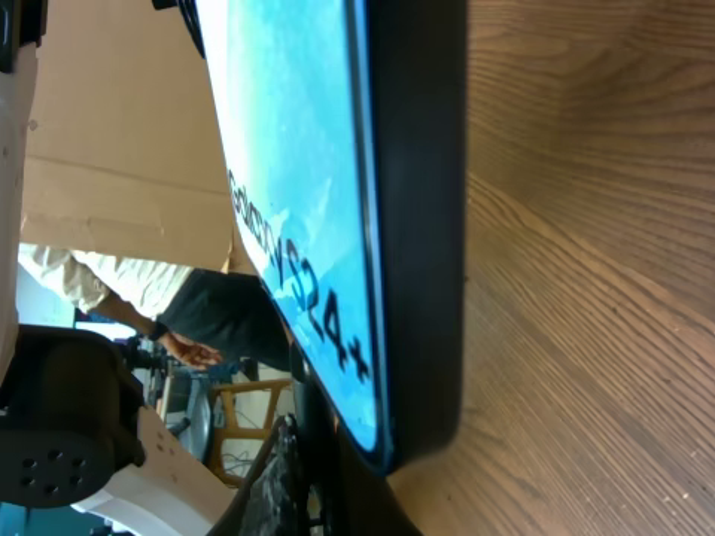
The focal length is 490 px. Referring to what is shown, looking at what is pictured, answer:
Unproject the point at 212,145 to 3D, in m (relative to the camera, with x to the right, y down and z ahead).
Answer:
(-0.238, -0.201, 0.779)

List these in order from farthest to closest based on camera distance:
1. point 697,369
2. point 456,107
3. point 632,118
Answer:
point 632,118 → point 697,369 → point 456,107

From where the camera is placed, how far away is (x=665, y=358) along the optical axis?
28.3 cm

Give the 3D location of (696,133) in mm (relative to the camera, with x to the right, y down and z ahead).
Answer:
(192, -77, 283)

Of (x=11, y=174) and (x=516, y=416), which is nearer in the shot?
(x=11, y=174)

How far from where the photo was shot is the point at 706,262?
0.270 meters

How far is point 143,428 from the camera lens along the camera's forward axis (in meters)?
0.314

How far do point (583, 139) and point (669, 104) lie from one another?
6.0cm

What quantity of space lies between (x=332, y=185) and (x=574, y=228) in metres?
0.345

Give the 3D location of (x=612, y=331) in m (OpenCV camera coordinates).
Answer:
(0.161, 0.040, 0.313)

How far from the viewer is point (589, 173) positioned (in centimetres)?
34.4

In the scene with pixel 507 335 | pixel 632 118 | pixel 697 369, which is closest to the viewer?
pixel 697 369

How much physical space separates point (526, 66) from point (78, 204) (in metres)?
0.686

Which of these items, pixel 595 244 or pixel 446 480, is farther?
pixel 446 480

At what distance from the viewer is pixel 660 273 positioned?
0.956 feet

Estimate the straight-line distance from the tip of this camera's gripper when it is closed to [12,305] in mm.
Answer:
242

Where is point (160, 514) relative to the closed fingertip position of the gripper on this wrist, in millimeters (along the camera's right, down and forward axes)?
(-133, 139, 236)

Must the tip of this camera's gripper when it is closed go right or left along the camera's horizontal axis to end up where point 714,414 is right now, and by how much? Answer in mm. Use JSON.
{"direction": "right", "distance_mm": 189}

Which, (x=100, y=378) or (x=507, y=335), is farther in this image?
(x=507, y=335)

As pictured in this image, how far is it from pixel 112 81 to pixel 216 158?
18.8 cm

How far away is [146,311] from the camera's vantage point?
107.9 cm

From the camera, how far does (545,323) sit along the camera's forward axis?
0.361m

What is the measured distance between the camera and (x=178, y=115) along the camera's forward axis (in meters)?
0.740

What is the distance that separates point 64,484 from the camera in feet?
0.889

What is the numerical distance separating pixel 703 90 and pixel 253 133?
0.312 meters

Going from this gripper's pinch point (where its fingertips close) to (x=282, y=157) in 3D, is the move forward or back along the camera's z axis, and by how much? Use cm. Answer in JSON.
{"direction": "back", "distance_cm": 3.9}

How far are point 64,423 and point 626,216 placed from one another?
35.8cm
